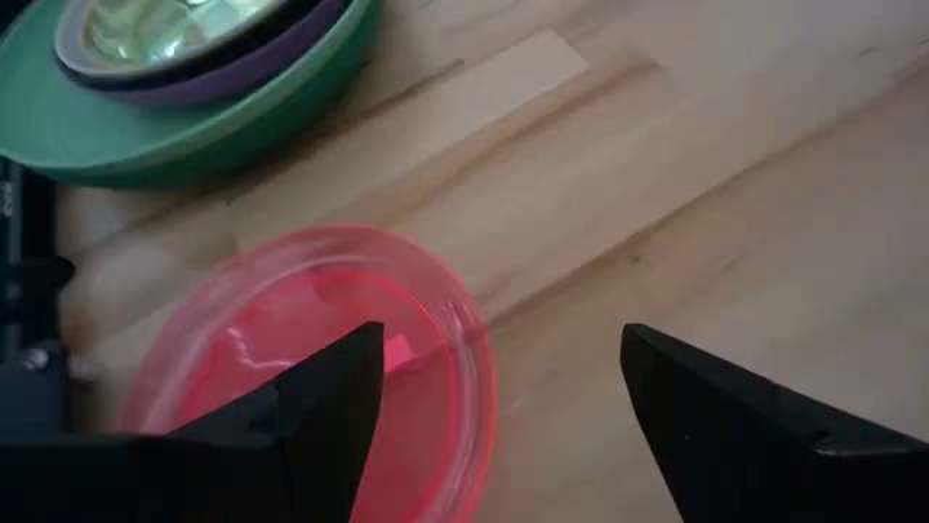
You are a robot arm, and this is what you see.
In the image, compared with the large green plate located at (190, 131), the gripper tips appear lower.
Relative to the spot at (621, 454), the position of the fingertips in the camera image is higher.
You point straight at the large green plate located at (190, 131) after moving 13.7 centimeters to the left and 4.1 centimeters up.
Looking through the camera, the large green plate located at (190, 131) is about 21.2 centimeters away.
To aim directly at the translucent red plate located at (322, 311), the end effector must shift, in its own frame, down.
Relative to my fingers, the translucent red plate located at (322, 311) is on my left.
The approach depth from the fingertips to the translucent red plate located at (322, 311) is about 10.1 centimeters.
